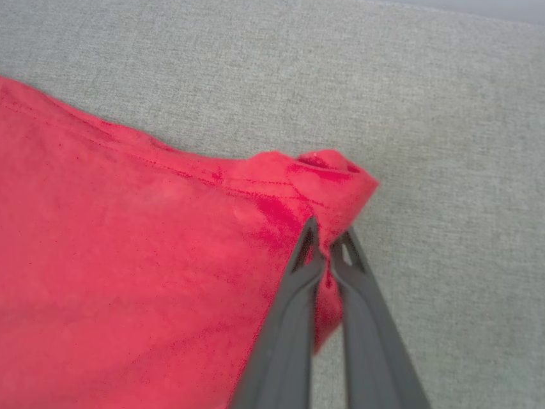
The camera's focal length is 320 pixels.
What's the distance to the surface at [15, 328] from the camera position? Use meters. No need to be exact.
0.17 metres
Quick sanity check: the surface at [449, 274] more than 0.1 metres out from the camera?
yes
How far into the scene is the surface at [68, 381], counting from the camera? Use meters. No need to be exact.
0.16 metres
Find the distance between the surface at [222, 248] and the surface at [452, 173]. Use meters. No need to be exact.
0.14 metres
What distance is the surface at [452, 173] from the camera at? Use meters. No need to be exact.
0.17 metres
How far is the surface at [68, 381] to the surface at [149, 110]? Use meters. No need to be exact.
0.15 metres
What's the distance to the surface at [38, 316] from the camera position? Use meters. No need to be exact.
0.17 metres
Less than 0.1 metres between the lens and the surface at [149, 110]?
no
